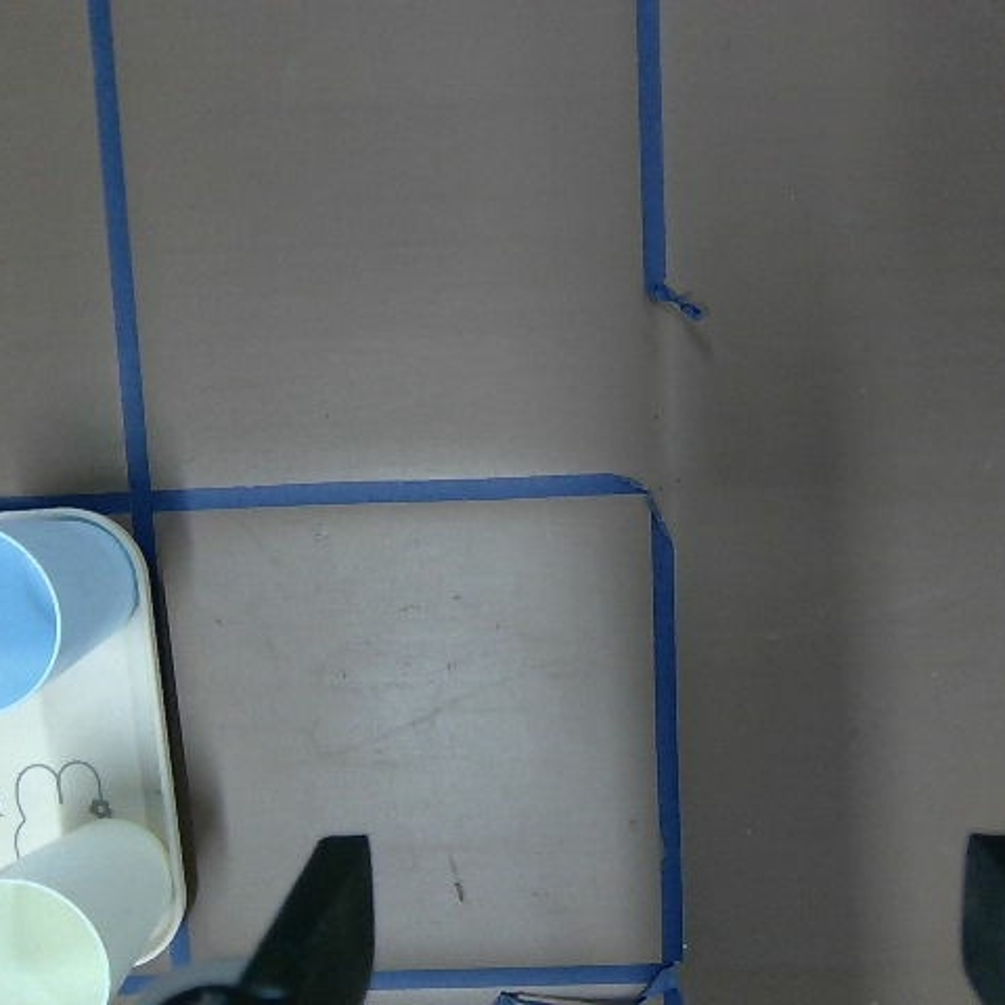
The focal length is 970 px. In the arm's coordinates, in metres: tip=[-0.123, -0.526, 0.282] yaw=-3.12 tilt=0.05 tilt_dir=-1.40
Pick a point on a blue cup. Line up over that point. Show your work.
Blue cup: at (26, 591)
Going straight down, the gripper lands at: (638, 589)
Error right in the picture: about -0.285 m
Error up in the picture: about 0.003 m
Picture right, in the arm's axes = (cos(yaw), sin(yaw)) = (cos(-3.12), sin(-3.12)) = (-1.000, -0.022)
Picture up, in the arm's axes = (-sin(yaw), cos(yaw)) = (0.022, -1.000)
Move = error right * picture right + error up * picture up = -0.285 * (-1.000, -0.022) + 0.003 * (0.022, -1.000) = (0.285, 0.003) m
Target = tip + move = (-0.123, -0.526) + (0.285, 0.003) = (0.162, -0.523) m
Distance to move = sqrt(0.285^2 + 0.003^2) = 0.285 m
Lined up to begin with (within 0.02 m)? 0.285 >= 0.02, so no
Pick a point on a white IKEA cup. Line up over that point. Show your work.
White IKEA cup: at (55, 930)
Going straight down, the gripper lands at: (638, 589)
Error right in the picture: about -0.284 m
Error up in the picture: about -0.163 m
Picture right, in the arm's axes = (cos(yaw), sin(yaw)) = (cos(-3.12), sin(-3.12)) = (-1.000, -0.022)
Picture up, in the arm's axes = (-sin(yaw), cos(yaw)) = (0.022, -1.000)
Move = error right * picture right + error up * picture up = -0.284 * (-1.000, -0.022) + (-0.163) * (0.022, -1.000) = (0.280, 0.169) m
Target = tip + move = (-0.123, -0.526) + (0.280, 0.169) = (0.157, -0.357) m
Distance to move = sqrt(0.280^2 + 0.169^2) = 0.327 m
Lined up to begin with (within 0.02 m)? 0.327 >= 0.02, so no
